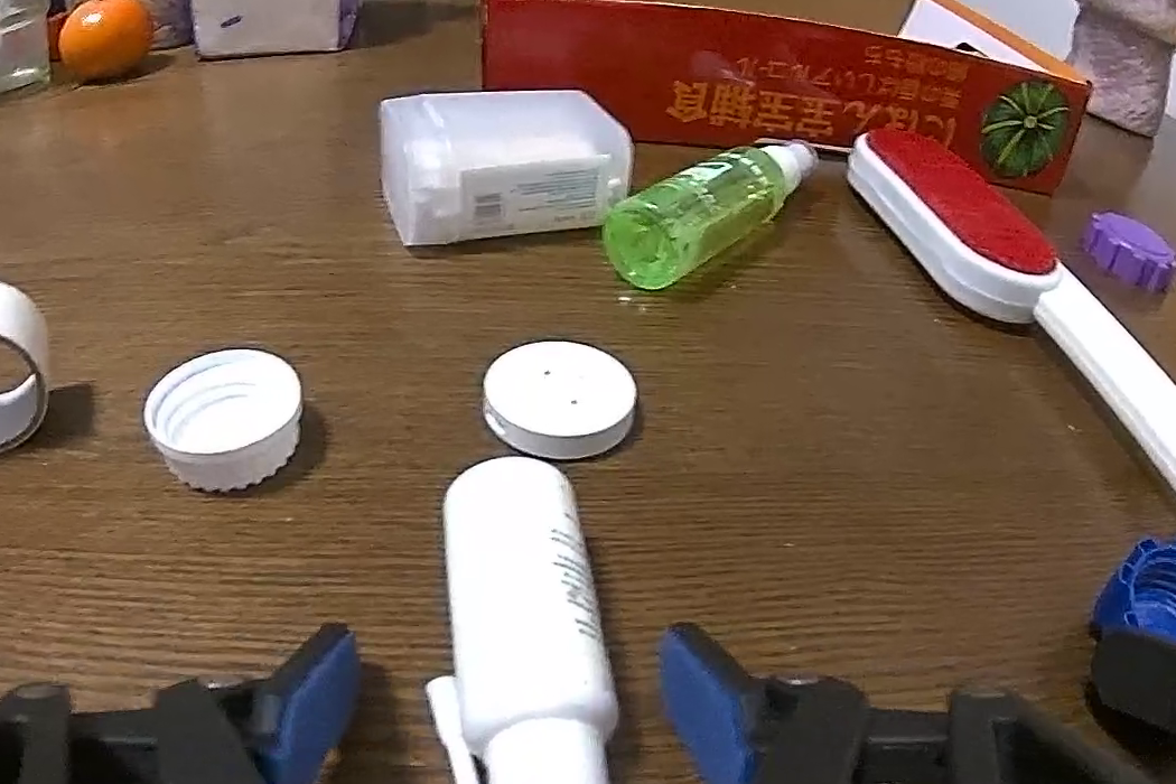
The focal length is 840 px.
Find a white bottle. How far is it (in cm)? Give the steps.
Position in the image: (532, 671)
Opposite edges: (455, 676), (605, 656)
Apparent size = sqrt((605 - 455)^2 + (676 - 656)^2) = 151 px
Actual size ≈ 2.7 cm
Distance from the camera = focal length * actual size / apparent size = 840 * 2.7 / 151 = 15.0 cm
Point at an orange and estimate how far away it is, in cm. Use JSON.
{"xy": [103, 39], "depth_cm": 44.2}
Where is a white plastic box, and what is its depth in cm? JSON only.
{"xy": [470, 166], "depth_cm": 27.1}
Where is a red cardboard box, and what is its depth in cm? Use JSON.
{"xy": [719, 49], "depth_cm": 34.1}
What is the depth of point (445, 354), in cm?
24.7
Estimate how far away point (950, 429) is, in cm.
23.0
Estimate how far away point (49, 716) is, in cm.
8.3
